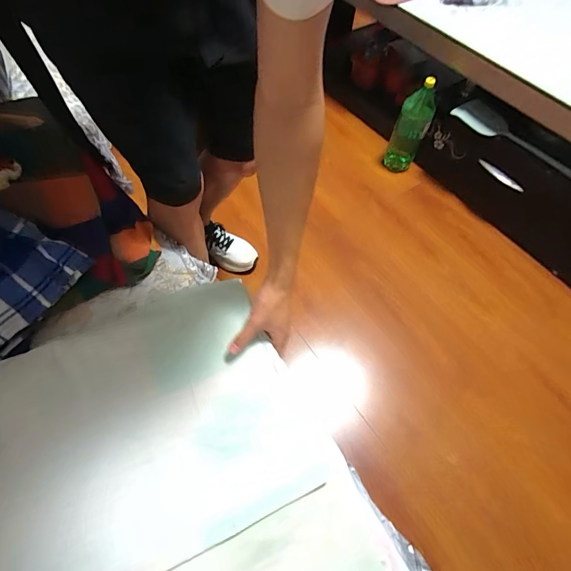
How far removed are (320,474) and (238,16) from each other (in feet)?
2.016

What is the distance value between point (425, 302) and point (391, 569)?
2.495 feet

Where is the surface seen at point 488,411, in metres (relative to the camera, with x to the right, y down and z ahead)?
(0.518, 0.322, 0.898)

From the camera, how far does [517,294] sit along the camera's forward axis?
3.522 ft

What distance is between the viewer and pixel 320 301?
3.415 ft

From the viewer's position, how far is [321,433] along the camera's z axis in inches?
18.95

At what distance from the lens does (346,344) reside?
3.157 feet

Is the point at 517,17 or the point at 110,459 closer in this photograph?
the point at 110,459

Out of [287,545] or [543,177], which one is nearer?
[287,545]

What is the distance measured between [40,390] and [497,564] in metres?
0.911

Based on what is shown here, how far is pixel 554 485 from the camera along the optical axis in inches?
31.68

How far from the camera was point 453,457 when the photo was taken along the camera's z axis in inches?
32.83

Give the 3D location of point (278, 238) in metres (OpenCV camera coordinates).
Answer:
(-0.009, -0.062, 0.466)

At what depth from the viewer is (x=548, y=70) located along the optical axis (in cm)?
137.2

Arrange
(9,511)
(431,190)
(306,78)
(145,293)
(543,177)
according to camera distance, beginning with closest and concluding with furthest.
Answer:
(306,78) < (9,511) < (145,293) < (543,177) < (431,190)

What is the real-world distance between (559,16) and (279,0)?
68.21 inches

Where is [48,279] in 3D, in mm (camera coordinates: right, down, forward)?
(-356, -10, 529)

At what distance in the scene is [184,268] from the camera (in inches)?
24.15

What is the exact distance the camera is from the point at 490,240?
1168 mm

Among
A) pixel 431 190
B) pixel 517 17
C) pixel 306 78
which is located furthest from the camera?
pixel 517 17

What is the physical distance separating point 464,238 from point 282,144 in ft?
3.233

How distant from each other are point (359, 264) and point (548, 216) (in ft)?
1.854

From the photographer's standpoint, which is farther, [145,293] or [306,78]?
[145,293]
